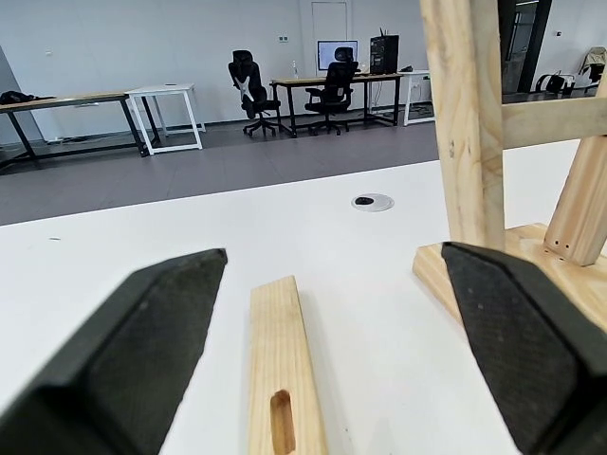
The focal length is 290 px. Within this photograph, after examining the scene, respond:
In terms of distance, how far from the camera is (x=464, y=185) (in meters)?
0.178

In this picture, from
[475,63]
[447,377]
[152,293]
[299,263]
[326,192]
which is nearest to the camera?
[152,293]

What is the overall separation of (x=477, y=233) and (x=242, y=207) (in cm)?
34.2

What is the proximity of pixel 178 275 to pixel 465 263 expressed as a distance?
0.078 meters

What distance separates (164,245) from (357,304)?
253mm

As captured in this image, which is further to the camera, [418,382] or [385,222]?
[385,222]

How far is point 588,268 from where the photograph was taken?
242 millimetres

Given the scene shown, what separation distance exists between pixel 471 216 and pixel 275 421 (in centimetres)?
16.7

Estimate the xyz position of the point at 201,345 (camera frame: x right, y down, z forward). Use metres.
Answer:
(-0.034, 0.030, 0.083)

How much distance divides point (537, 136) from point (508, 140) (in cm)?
2.4

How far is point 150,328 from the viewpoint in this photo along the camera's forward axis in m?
0.061

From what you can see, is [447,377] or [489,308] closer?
[489,308]

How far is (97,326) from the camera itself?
0.053 m

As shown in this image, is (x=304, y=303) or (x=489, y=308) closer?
(x=489, y=308)

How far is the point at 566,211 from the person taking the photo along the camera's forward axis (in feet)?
0.810

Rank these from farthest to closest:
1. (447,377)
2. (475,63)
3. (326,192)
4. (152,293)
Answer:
(326,192) > (447,377) > (475,63) > (152,293)

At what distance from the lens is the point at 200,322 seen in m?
0.082

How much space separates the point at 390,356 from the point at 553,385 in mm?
167

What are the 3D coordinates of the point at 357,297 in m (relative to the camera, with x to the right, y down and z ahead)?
(0.034, 0.051, 0.264)

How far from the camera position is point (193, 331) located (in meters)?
0.078

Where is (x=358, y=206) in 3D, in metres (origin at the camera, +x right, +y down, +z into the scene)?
(0.057, -0.054, 0.428)

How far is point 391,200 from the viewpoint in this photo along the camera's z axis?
0.444 metres

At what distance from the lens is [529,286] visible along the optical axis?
6.2 cm
